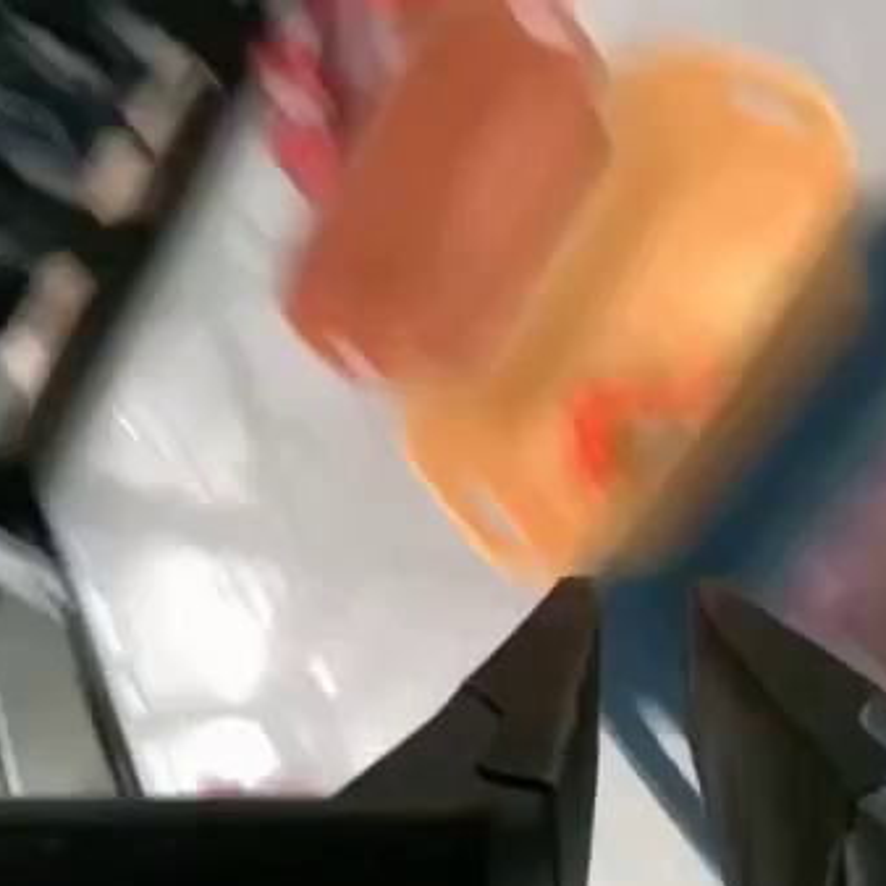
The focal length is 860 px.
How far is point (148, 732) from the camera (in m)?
0.461
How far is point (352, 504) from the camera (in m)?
0.394
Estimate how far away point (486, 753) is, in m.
0.062
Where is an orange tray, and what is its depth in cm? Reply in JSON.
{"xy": [674, 318], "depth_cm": 29.7}
